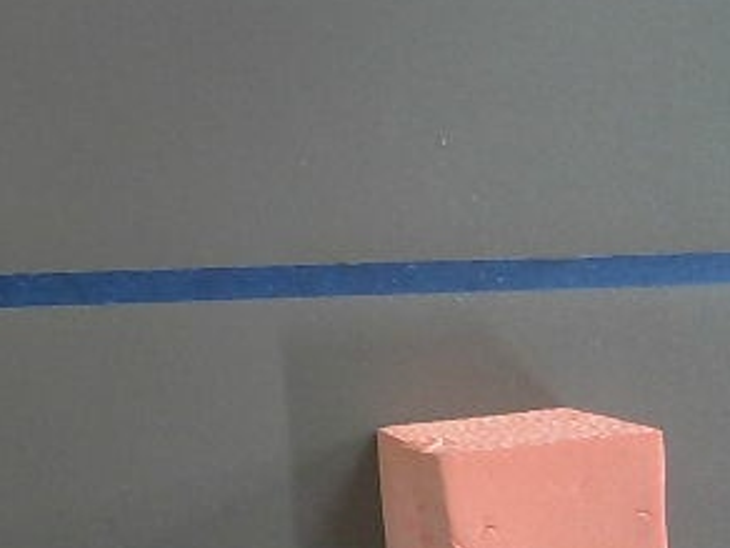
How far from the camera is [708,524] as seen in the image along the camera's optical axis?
38.1 centimetres

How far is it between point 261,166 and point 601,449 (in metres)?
0.12

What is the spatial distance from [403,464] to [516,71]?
0.13 meters

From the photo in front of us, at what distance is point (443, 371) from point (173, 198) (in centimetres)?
9.7

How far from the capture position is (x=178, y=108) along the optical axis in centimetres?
34.2

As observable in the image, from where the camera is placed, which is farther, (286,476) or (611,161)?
(611,161)

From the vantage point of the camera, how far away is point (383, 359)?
0.36 metres

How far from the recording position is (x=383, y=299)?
357 millimetres

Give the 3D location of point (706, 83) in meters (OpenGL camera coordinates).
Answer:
(0.106, 0.060, -0.385)

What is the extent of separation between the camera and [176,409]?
34.0 centimetres

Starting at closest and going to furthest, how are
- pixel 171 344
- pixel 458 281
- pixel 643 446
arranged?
pixel 643 446 < pixel 171 344 < pixel 458 281

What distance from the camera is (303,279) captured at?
1.150 ft

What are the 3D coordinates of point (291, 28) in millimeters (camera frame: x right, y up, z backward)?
(-22, 74, -352)

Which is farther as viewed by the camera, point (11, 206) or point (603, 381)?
point (603, 381)

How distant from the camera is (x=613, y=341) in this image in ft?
1.23

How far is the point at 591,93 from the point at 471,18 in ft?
0.15

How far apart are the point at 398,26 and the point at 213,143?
2.67 inches

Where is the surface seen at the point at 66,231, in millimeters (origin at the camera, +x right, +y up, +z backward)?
(-87, 13, -333)

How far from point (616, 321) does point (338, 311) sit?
0.09m

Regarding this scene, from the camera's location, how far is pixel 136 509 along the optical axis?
33.6cm

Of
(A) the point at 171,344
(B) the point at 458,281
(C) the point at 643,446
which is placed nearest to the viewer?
(C) the point at 643,446

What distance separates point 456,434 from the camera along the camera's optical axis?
334 mm

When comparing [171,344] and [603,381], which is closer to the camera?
[171,344]
